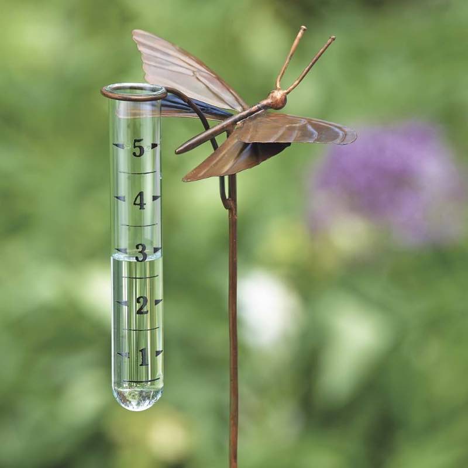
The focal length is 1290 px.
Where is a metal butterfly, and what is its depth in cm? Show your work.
Location: (220, 96)
Opposite edges: (143, 66), (351, 141)
Apparent size = sqrt((351 - 143)**2 + (141 - 66)**2) = 221 px
Real size ~ 10.8 cm
Distance = focal length * real size / apparent size = 1290 * 10.8 / 221 = 63.0 cm
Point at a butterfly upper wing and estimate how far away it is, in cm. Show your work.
Location: (292, 130)
Opposite edges: (237, 126), (355, 133)
Apparent size = sqrt((355 - 237)**2 + (133 - 126)**2) = 118 px
Real size ~ 5.5 cm
Distance = focal length * real size / apparent size = 1290 * 5.5 / 118 = 60.1 cm
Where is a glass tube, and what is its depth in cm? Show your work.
Location: (136, 247)
Opposite edges: (133, 85), (138, 410)
Apparent size = sqrt((138 - 133)**2 + (410 - 85)**2) = 325 px
Real size ~ 16.5 cm
Distance = focal length * real size / apparent size = 1290 * 16.5 / 325 = 65.5 cm
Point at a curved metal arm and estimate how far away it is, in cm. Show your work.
Location: (211, 140)
Opposite edges: (174, 88), (229, 208)
Apparent size = sqrt((229 - 174)**2 + (208 - 88)**2) = 132 px
Real size ~ 6.4 cm
Distance = focal length * real size / apparent size = 1290 * 6.4 / 132 = 62.5 cm
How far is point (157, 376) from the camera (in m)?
0.667
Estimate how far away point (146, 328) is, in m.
0.663
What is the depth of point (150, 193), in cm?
65.0
